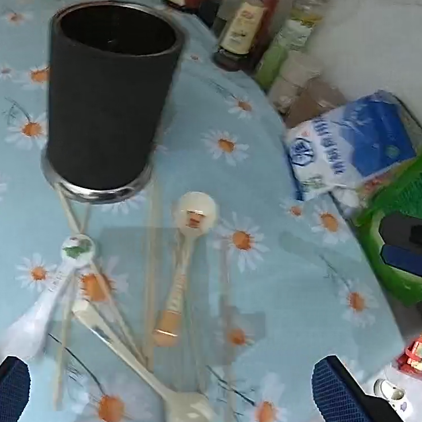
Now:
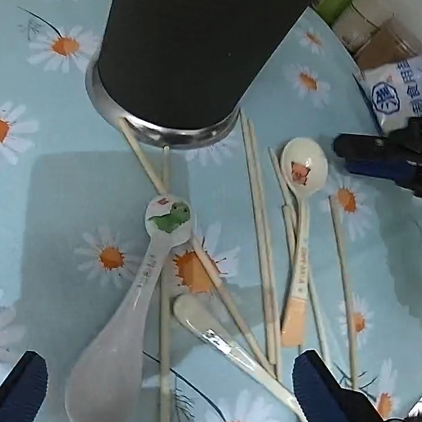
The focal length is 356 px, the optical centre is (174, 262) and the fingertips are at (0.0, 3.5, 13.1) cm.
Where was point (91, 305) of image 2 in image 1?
[20, 303]
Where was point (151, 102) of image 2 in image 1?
[75, 172]
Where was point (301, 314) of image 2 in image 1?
[173, 323]
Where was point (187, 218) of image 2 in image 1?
[88, 249]
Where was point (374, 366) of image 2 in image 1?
[254, 376]
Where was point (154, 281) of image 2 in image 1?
[60, 289]
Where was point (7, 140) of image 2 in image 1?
out of view
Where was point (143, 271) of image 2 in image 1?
[53, 281]
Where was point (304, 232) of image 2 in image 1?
[185, 263]
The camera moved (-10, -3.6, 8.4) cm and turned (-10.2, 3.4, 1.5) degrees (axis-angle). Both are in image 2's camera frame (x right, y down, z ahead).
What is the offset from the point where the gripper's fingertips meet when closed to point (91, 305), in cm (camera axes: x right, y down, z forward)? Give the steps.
Same point in image 1: (20, 303)
Lens distortion: too large to triangulate
Estimated depth ≈ 19.0 cm
Right of the camera = (x − centre x) × depth ÷ focal length = (91 − 174) × 19.0 ÷ 356 = -4.4 cm
Down from the camera = (y − centre y) × depth ÷ focal length = (305 − 262) × 19.0 ÷ 356 = 2.3 cm
Offset = (right, down, depth) − fingertips = (-4.4, 2.3, 19.0) − (0.0, 3.5, 13.1) = (-4.4, -1.2, 5.9) cm
If I closed now, would that point be between the fingertips? no
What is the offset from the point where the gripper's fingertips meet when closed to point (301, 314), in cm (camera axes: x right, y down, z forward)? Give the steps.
Same point in image 1: (173, 323)
Lens distortion: small
Corrected for the turn = (173, 323) rotated by (10.2, -3.4, -1.5) degrees = (153, 259)
Disparity in x = 153 − 301 = -148 px
Pixels from centre = 153 − 174 = -21 px
Depth = (focal length × move right − pixels from centre × move ahead) ÷ disparity = (356 × (-10) − (-21) × 8.4) ÷ (-148) = (-3560 − (-176.4)) ÷ (-148) = -3383.6 ÷ (-148) = 22.9 cm
Right of the camera ≈ 8.6 cm
Down from the camera ≈ 3.5 cm
Offset = (right, down, depth) − fingertips = (8.6, 3.5, 22.9) − (0.0, 3.5, 13.1) = (8.6, 0.0, 9.8) cm
If I closed now, would that point be between the fingertips? no
